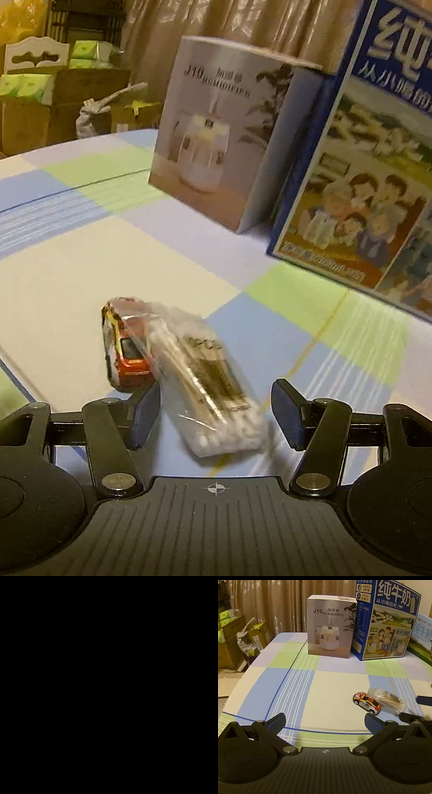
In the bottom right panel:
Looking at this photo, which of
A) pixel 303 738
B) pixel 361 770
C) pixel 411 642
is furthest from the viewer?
pixel 411 642

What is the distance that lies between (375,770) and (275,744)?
0.057 m

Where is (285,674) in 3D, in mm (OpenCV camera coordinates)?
(-107, -34, 315)

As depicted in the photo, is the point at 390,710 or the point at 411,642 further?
the point at 411,642

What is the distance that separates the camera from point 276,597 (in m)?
1.016

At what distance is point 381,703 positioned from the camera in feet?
0.762

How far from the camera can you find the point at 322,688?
0.285m

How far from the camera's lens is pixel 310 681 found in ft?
0.984

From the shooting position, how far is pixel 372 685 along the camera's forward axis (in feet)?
0.983

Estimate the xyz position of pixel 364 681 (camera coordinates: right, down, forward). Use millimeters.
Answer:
(103, -14, 309)

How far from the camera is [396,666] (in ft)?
1.230

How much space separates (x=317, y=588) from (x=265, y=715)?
1322 millimetres

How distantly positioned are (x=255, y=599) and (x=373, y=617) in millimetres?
1439

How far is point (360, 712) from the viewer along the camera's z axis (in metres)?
0.240

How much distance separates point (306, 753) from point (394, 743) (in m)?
0.051

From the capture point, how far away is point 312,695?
269 mm

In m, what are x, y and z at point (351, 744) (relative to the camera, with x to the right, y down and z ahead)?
(0.045, 0.100, 0.193)

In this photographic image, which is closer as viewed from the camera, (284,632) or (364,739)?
(364,739)

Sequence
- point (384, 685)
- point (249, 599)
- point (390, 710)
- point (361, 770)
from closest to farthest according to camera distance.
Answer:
point (361, 770), point (390, 710), point (384, 685), point (249, 599)

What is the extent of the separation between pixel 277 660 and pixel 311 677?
0.450 feet

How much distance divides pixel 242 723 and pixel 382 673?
0.384m

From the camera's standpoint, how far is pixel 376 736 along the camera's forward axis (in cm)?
7.3

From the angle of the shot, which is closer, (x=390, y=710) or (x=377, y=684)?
(x=390, y=710)
